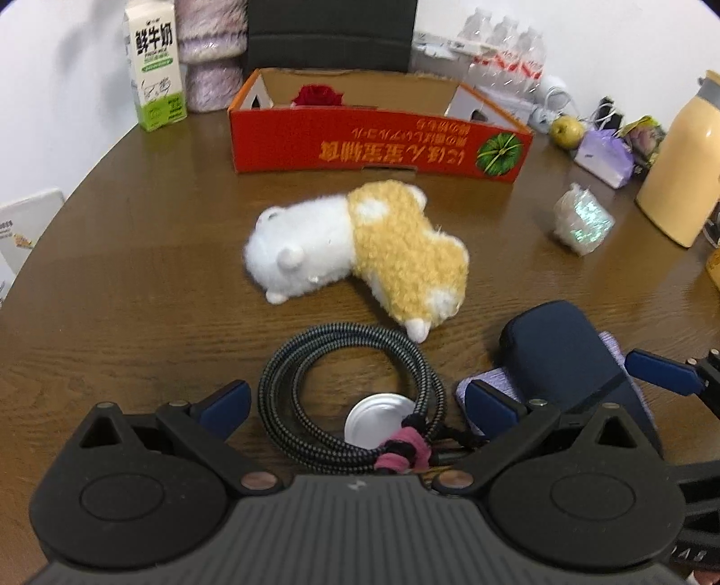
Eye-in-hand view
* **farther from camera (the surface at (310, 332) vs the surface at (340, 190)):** surface at (340, 190)
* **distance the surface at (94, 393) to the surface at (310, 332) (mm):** 141
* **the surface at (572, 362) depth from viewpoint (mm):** 161
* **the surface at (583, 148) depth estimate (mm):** 445
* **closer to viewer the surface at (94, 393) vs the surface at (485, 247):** surface at (94, 393)
